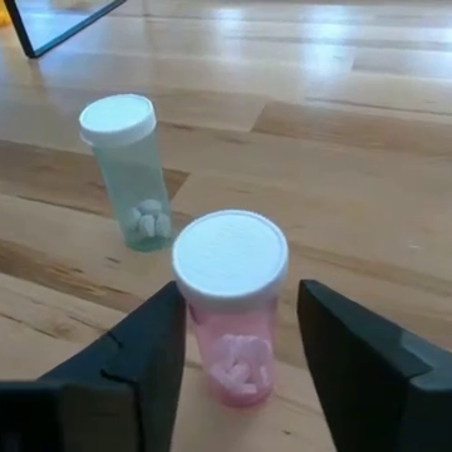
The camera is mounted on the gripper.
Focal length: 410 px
In the photo, is the pink bottle at x=232, y=345 further right or further left than the pale green bottle at x=129, y=176? Right
Would the fingertips go beyond being level with the pale green bottle at x=129, y=176 if the gripper moved 10 cm the way it points? (yes/no) Yes
Taking the pale green bottle at x=129, y=176 as the fixed target, in which direction, right or left, must the cap at x=231, y=256 travel within the frame? Left
Look at the pink bottle at x=232, y=345. Is the pale green bottle at x=129, y=176 farther from the camera than that, or closer? Farther
To steer the gripper away from the cap at x=231, y=256, which vertical direction in the image is correct? Down
